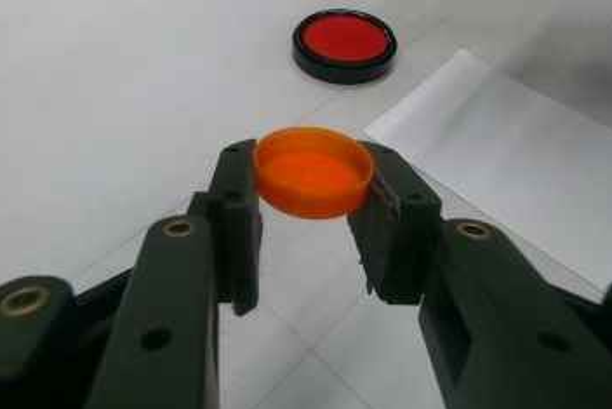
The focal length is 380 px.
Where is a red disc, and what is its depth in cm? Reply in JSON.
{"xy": [345, 39], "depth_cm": 24.9}
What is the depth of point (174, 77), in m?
0.242
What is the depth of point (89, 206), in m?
0.184
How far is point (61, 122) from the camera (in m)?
0.216
